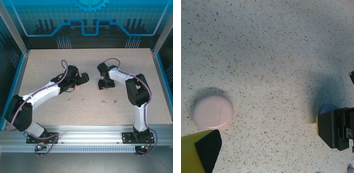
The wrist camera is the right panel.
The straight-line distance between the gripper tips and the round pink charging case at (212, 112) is 125 mm.
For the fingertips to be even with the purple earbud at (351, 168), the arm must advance 127 mm.
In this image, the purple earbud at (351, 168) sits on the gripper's right.
